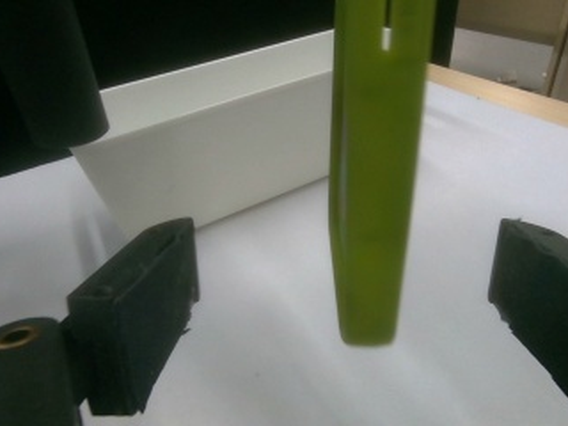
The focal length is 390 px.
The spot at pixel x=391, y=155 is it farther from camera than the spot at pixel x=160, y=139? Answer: no
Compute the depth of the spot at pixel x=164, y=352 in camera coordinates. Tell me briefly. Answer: 7.9 cm.
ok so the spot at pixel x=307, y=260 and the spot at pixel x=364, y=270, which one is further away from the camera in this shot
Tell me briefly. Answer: The farther one is the spot at pixel x=307, y=260.
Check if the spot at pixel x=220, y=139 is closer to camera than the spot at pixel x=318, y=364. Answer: no
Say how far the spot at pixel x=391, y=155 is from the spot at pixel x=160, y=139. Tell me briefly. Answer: About 20.5 cm.
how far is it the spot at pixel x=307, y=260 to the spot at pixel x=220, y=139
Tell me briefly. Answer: roughly 10.2 cm
